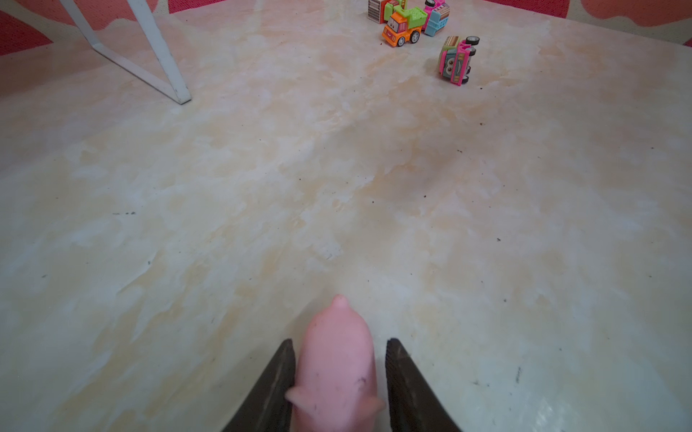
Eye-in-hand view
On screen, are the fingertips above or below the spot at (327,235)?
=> Below.
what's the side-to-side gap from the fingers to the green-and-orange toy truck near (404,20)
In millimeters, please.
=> 82 mm to the right.
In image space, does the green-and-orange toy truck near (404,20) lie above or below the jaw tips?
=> Above.
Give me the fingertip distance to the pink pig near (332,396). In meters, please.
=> Roughly 0.018 m.
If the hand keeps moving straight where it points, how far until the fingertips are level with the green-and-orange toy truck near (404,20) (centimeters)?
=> Roughly 29.7 cm.
